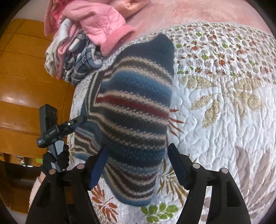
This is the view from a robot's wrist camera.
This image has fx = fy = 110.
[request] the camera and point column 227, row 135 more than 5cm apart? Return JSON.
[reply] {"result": true}
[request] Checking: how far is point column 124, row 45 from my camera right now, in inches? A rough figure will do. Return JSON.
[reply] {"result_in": 12}
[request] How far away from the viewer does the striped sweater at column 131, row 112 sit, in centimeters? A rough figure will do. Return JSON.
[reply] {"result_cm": 13}
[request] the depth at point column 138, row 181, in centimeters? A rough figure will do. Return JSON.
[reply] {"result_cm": 13}
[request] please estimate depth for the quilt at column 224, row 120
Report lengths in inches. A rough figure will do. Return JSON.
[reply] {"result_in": 5}
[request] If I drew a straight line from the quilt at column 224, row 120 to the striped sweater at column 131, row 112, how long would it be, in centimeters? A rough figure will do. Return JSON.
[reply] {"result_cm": 13}
